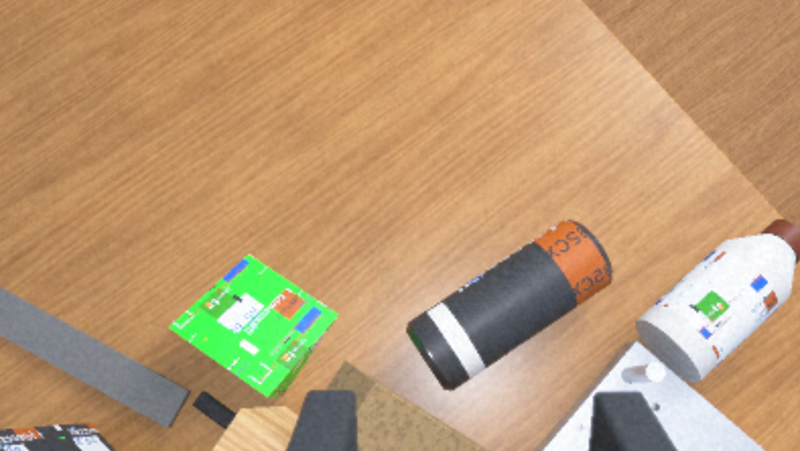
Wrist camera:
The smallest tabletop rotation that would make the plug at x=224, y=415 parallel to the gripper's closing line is 34 degrees.
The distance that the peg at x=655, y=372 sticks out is 5.2 centimeters.
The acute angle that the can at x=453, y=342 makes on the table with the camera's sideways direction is 33 degrees.
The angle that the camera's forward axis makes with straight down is 15 degrees.
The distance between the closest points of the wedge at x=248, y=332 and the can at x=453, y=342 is 5.5 centimeters.
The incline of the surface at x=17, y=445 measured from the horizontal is 89 degrees.
